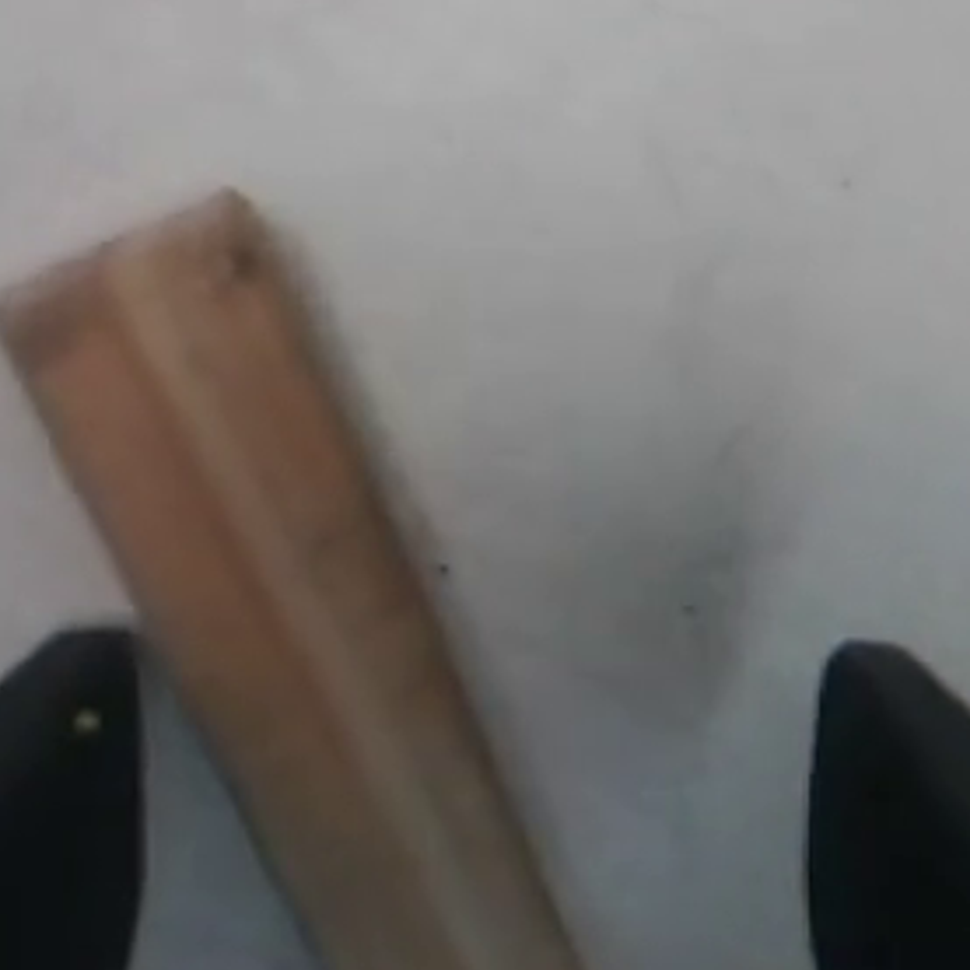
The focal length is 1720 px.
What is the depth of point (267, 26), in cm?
11.5
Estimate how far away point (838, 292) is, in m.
0.133
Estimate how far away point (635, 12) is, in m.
0.122
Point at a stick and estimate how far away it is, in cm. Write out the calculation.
Location: (201, 432)
Endpoints: (241, 804), (463, 699)
Span in the image = sqrt((463 - 241)^2 + (804 - 699)^2) = 246 px
Physical span ≈ 1.7 cm
Distance from the camera = focal length * physical span / span in the image = 1720 * 1.7 / 246 = 11.9 cm
